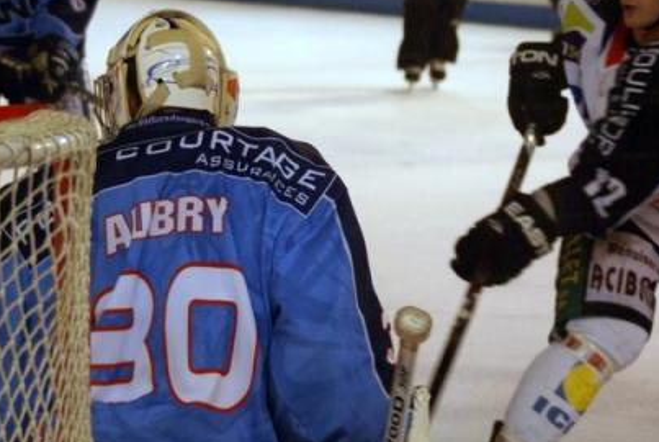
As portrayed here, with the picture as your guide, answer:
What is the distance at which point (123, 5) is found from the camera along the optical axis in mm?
23283

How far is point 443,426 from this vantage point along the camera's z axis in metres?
6.78

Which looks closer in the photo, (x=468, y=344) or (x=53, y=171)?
(x=53, y=171)

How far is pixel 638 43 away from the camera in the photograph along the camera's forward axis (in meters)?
5.54

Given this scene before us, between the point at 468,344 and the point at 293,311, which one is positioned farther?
the point at 468,344

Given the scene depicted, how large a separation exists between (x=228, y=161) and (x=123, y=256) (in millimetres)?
157

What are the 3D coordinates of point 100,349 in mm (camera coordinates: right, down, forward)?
(-254, 143, 3612)

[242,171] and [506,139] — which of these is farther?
[506,139]

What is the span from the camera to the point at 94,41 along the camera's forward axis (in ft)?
62.9

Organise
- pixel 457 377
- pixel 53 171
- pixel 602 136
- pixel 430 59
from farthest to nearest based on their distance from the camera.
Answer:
pixel 430 59 → pixel 457 377 → pixel 602 136 → pixel 53 171

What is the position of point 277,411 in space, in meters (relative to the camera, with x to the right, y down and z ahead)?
(-0.06, 0.21, 3.57)

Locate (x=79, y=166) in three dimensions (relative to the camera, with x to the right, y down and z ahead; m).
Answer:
(-0.23, -0.05, 3.01)

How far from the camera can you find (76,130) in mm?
2928

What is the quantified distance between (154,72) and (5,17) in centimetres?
436

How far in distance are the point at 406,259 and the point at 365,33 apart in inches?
445

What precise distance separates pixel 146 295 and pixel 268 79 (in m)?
12.9

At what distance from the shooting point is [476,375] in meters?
7.40

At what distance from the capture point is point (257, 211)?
355 centimetres

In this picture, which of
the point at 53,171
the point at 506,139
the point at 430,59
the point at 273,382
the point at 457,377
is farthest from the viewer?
the point at 430,59

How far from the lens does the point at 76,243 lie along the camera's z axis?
3103mm

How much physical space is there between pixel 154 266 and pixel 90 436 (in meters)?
0.32

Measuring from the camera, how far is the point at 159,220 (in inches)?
141

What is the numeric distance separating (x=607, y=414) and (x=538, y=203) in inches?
67.3
